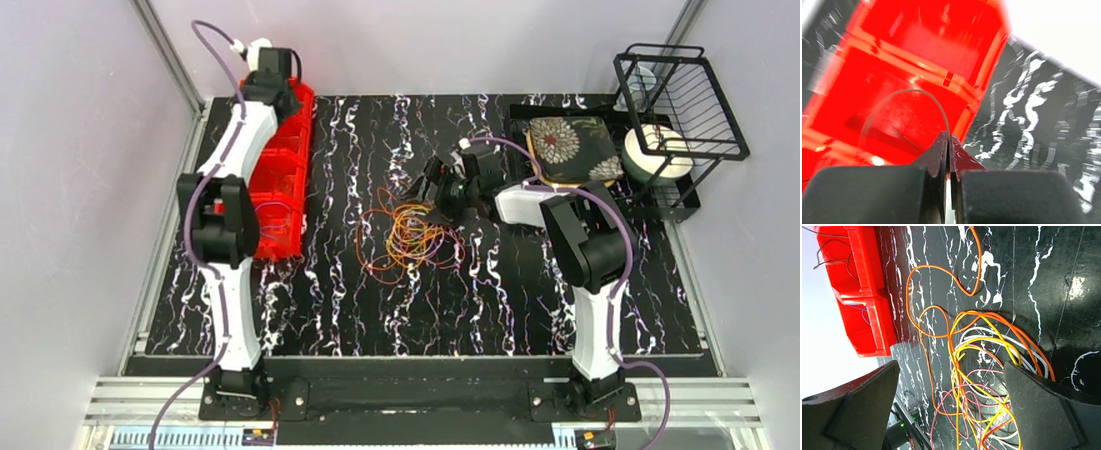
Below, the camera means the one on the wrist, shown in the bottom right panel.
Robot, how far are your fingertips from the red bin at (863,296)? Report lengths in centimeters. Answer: 25.0
